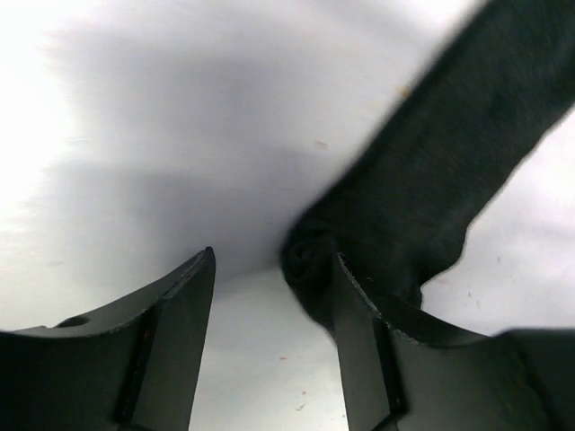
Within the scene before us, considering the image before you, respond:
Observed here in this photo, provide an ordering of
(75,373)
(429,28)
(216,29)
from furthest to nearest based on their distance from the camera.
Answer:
1. (429,28)
2. (216,29)
3. (75,373)

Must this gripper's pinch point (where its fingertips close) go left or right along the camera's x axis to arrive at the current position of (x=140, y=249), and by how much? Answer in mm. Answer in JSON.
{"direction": "left", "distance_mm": 52}

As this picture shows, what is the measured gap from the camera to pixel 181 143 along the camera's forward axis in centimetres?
12.7

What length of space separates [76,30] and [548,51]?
20.1 centimetres

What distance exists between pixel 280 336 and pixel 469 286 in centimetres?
14.3

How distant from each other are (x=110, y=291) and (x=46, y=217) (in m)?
0.039

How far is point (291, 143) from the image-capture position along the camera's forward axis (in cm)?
14.4

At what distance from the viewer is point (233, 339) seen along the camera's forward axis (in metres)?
0.183

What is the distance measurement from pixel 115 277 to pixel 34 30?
88 mm

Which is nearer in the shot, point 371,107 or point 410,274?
point 371,107

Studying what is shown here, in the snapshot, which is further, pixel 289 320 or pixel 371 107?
pixel 289 320

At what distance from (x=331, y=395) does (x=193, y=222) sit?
0.172 metres

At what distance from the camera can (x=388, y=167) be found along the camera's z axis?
16.5cm

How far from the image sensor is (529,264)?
0.264 m

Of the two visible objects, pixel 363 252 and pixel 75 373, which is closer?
pixel 75 373

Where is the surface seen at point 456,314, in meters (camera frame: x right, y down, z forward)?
(0.126, 0.071, 0.257)

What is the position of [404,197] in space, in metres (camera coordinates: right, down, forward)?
(0.059, -0.010, 0.175)

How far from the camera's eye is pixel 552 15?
161 mm

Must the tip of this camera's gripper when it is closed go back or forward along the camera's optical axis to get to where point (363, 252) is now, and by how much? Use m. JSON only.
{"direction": "forward", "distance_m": 0.027}

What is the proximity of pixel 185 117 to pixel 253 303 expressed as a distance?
97mm

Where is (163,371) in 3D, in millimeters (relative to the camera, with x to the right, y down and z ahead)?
(-31, 39, 88)

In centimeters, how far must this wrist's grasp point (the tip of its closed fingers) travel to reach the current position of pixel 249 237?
1.6

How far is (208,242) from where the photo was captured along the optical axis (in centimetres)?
15.1

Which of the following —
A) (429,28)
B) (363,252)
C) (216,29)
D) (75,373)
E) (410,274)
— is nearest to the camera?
(75,373)

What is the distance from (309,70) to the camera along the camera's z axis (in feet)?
0.435

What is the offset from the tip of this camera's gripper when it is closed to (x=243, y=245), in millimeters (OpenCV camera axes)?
(-13, -5, 9)

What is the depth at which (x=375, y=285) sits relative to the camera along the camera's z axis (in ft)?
0.340
